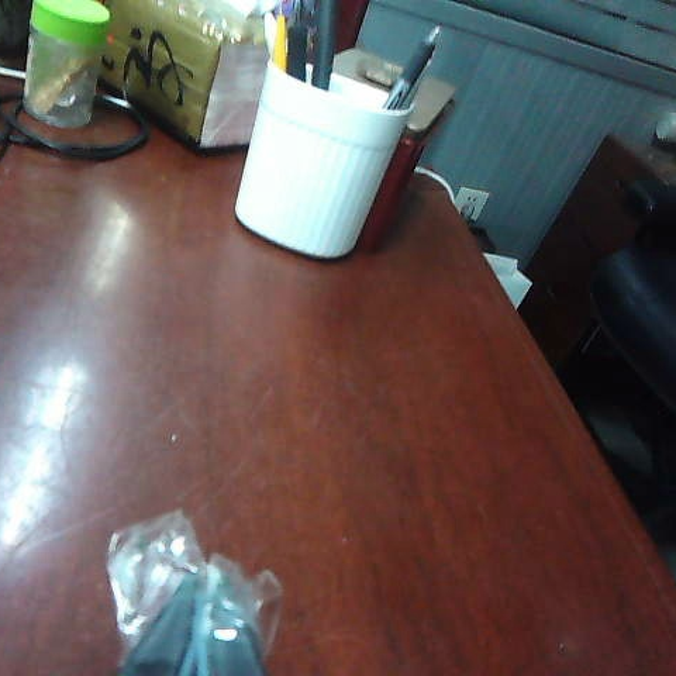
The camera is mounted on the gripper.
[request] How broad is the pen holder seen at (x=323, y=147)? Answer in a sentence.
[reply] Measured across, the pen holder seen at (x=323, y=147) comes to 3.3 inches.
